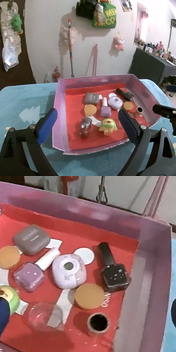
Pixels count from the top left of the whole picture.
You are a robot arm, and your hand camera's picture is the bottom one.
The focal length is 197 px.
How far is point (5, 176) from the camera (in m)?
1.290
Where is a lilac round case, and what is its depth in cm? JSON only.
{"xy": [69, 270], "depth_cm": 25.9}
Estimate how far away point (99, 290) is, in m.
0.250
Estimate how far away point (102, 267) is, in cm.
29.2
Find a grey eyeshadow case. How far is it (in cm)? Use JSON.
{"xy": [32, 240], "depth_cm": 29.4}
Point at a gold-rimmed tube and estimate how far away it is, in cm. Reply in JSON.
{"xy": [98, 322], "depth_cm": 21.5}
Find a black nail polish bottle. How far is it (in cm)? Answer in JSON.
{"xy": [112, 268], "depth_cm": 26.8}
